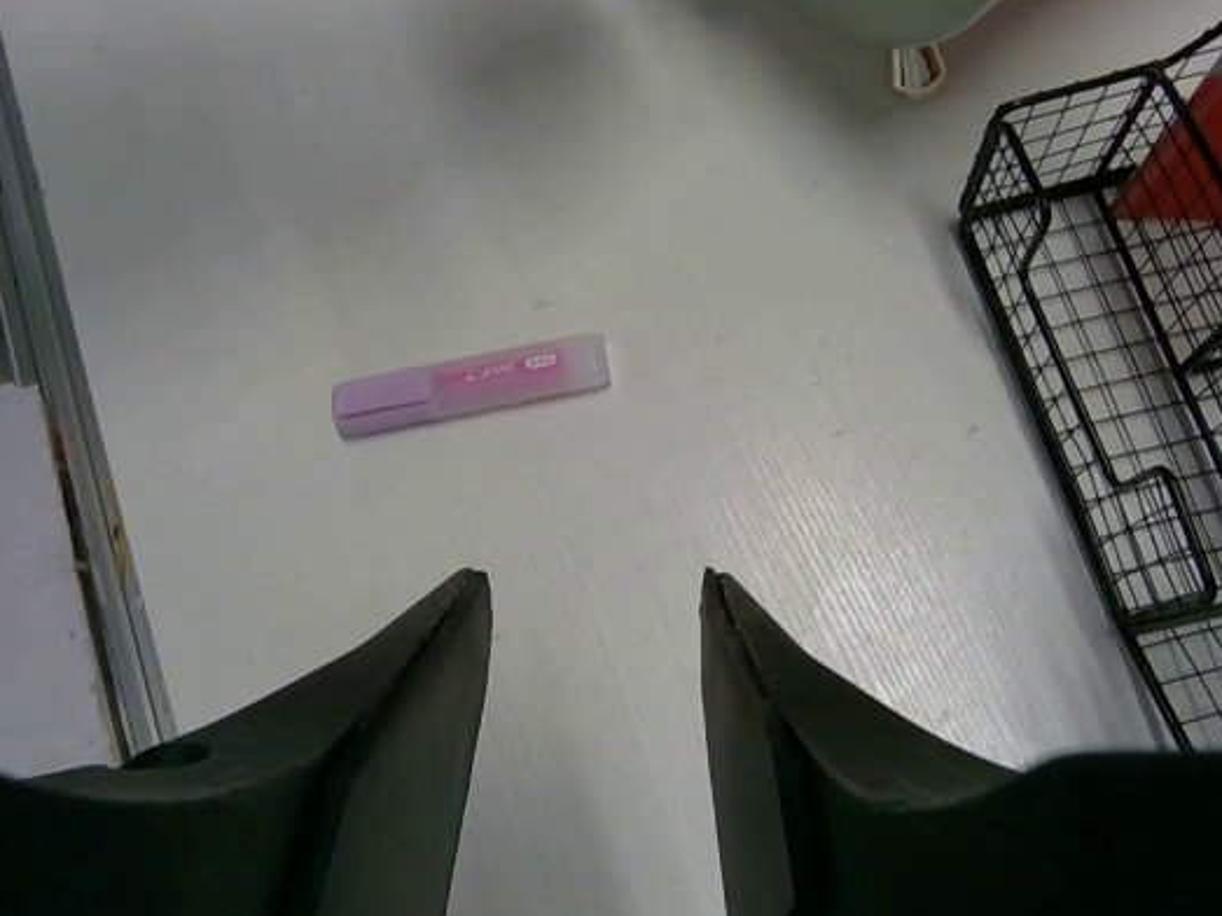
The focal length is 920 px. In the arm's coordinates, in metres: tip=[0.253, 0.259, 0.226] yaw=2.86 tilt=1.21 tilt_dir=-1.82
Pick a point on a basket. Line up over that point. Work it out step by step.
Basket: at (1188, 344)
Where the gripper would land: (661, 709)
Error right in the image ≈ 0.213 m
Error up in the image ≈ 0.143 m
Image right, in the arm's axes = (cos(yaw), sin(yaw)) = (cos(2.86), sin(2.86)) = (-0.961, 0.278)
Image up, in the arm's axes = (-sin(yaw), cos(yaw)) = (-0.278, -0.961)
Move = error right × image right + error up × image up = 0.213 × (-0.961, 0.278) + 0.143 × (-0.278, -0.961) = (-0.244, -0.078) m
Target = tip + move = (0.253, 0.259) + (-0.244, -0.078) = (0.009, 0.181) m
Length of the move = √((-0.244)² + (-0.078)²) = 0.256 m
Already lined up (within 0.02 m)? 0.256 ≥ 0.02, so no
